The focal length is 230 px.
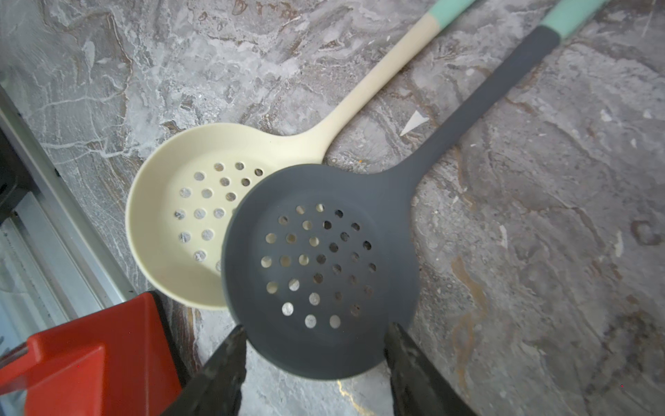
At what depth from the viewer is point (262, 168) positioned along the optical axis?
16.2 centimetres

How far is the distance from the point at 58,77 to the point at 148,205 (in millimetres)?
227

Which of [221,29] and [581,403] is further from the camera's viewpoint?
[221,29]

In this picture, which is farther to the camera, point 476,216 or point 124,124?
point 124,124

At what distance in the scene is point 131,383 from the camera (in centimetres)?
13.6

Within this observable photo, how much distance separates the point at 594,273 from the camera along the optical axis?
128mm

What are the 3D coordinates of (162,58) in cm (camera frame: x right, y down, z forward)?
(-14.0, -12.2, 20.7)

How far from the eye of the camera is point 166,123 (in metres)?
0.20

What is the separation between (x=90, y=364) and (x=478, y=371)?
0.707ft

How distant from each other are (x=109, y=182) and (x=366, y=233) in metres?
0.22

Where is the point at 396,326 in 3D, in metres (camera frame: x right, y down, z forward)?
(0.030, 0.044, 0.090)

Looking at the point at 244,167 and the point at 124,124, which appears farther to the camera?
the point at 124,124

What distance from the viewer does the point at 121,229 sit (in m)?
0.19

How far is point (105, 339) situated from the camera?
13.5 centimetres

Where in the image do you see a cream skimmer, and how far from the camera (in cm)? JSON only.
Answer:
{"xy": [180, 215], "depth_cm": 13.7}

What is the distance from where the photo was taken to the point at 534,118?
0.470ft

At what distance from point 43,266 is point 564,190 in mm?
398

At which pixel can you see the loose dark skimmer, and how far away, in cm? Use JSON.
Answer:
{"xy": [320, 266], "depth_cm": 12.3}

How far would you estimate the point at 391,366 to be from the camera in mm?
91
